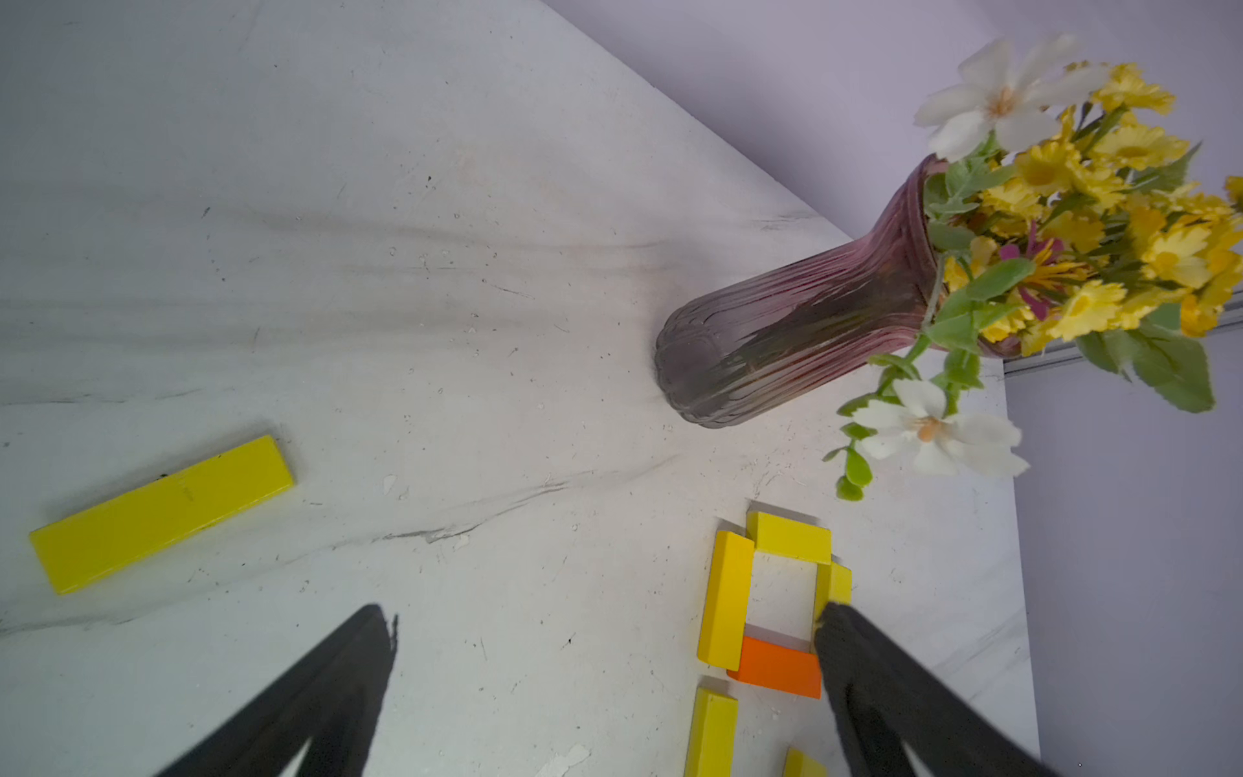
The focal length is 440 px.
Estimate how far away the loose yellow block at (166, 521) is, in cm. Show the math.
Actual span: about 3.1 cm
Edge pixels: (150, 482), (176, 543)
Span in the image = sqrt((176 - 150)^2 + (543 - 482)^2) = 66 px
Distance from the camera = focal length * actual span / span in the image = 440 * 3.1 / 66 = 20.7 cm
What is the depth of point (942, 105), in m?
0.154
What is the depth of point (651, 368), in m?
0.380
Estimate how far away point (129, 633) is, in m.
0.204
